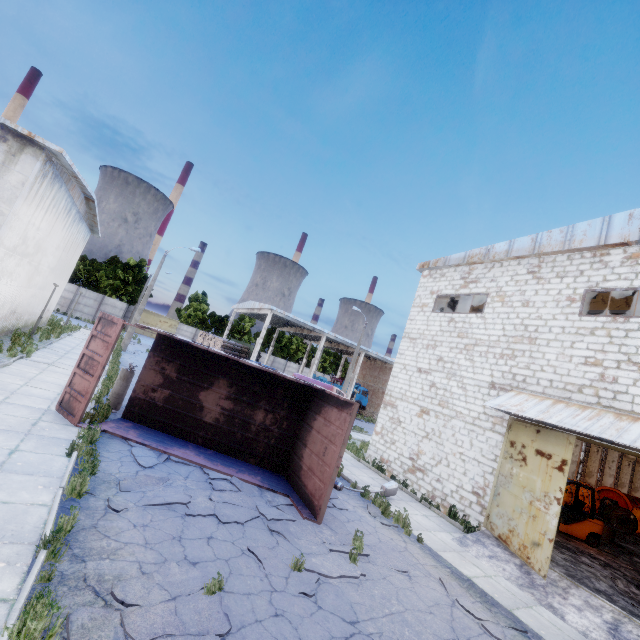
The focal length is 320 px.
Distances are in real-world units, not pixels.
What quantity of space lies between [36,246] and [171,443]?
43.0 feet

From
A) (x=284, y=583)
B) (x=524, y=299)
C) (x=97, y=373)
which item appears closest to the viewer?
(x=284, y=583)

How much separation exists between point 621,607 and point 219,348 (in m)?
29.5

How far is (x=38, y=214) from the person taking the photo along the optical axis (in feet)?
45.8

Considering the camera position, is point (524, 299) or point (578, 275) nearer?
point (578, 275)

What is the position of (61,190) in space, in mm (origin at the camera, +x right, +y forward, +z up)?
(-12401, 15352, 6213)

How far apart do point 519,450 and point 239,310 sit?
118ft

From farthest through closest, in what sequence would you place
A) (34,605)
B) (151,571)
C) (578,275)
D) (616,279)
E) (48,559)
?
(578,275), (616,279), (151,571), (48,559), (34,605)

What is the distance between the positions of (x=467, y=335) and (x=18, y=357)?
19.0 m

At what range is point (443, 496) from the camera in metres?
12.8

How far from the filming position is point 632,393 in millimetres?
9430

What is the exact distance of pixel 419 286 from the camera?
717 inches

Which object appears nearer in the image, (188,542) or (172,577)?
(172,577)

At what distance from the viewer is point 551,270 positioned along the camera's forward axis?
41.4ft

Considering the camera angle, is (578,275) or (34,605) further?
(578,275)

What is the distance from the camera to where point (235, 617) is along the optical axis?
4.44 m

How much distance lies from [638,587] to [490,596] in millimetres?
7867

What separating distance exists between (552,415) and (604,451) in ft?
109

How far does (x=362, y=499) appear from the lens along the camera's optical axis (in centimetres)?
1096

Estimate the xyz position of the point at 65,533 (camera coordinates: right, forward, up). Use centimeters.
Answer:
(-378, 475, -317)

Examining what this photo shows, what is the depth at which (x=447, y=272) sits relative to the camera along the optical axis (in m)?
16.9

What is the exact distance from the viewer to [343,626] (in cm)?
497

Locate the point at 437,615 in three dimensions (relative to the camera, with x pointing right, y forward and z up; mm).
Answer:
(2228, 6066, -5602)
